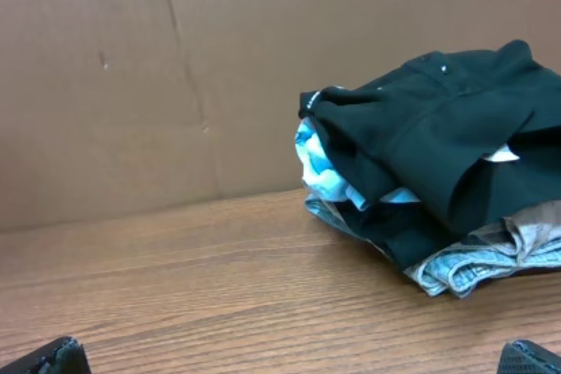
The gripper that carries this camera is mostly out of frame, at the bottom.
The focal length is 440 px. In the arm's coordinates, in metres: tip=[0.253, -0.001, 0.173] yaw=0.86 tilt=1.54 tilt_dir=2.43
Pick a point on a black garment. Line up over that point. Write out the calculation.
Black garment: at (408, 129)
Spot straight below the gripper: below the picture
Gap right in the picture ~ 0.082 m
Gap up in the picture ~ 0.248 m
Picture right, in the arm's axes = (cos(yaw), sin(yaw)) = (cos(0.86), sin(0.86)) = (0.652, 0.758)
Picture up, in the arm's axes = (-sin(yaw), cos(yaw)) = (-0.758, 0.652)
Move = gap right * picture right + gap up * picture up = 0.082 * (0.652, 0.758) + 0.248 * (-0.758, 0.652) = (-0.135, 0.224) m
New position = tip + move = (0.253, -0.001) + (-0.135, 0.224) = (0.118, 0.223) m
Distance to move = sqrt((-0.135)**2 + 0.224**2) = 0.262 m
Lined up before the move (within 0.02 m)? 0.262 >= 0.02, so no
